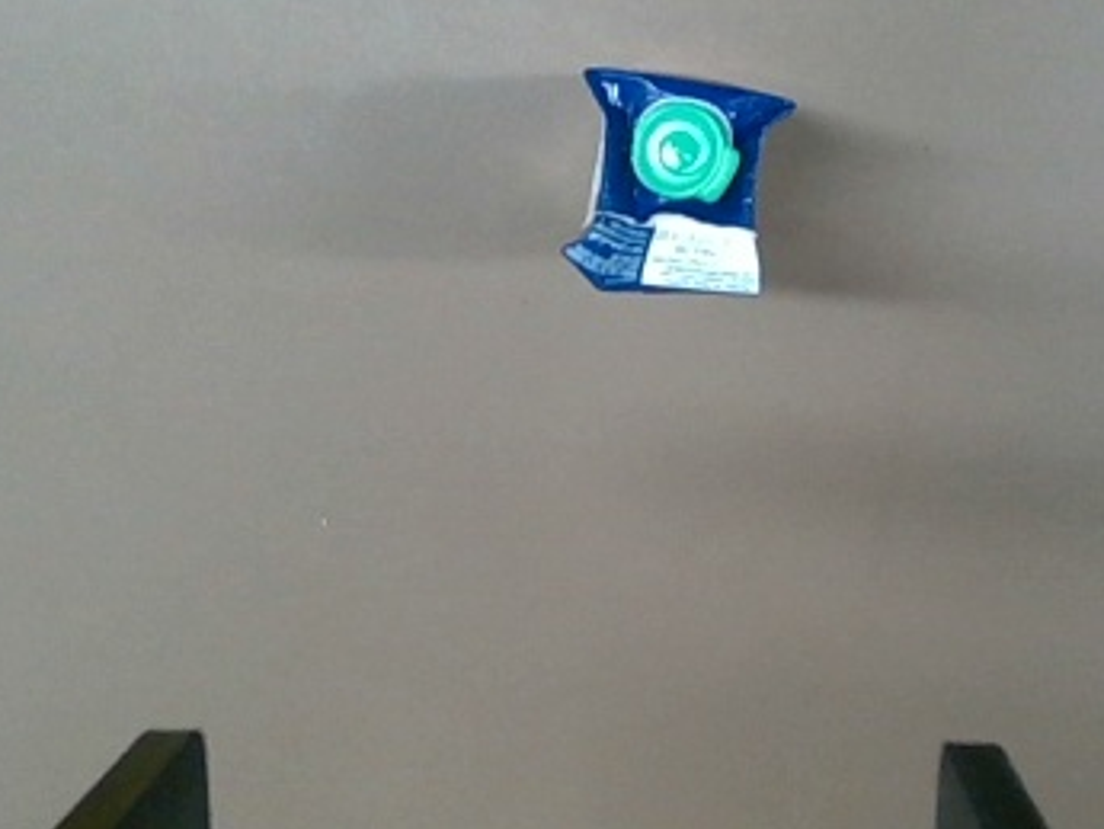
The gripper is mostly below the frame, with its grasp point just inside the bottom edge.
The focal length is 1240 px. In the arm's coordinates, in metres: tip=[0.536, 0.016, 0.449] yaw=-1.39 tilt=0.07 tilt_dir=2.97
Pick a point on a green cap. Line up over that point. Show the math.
Green cap: at (683, 155)
Going straight down, the gripper lands at: (655, 325)
Gap right in the picture ≈ 0.015 m
Gap up in the picture ≈ 0.085 m
Picture right, in the arm's axes = (cos(yaw), sin(yaw)) = (cos(-1.39), sin(-1.39)) = (0.180, -0.984)
Picture up, in the arm's axes = (-sin(yaw), cos(yaw)) = (0.984, 0.180)
Move = gap right · picture right + gap up · picture up = 0.015 · (0.180, -0.984) + 0.085 · (0.984, 0.180) = (0.086, 0.001) m
Goal = tip + move = (0.536, 0.016) + (0.086, 0.001) = (0.622, 0.017) m
Length of the move = √(0.086² + 0.001²) = 0.086 m
Already lined up (within 0.02 m)? 0.086 ≥ 0.02, so no
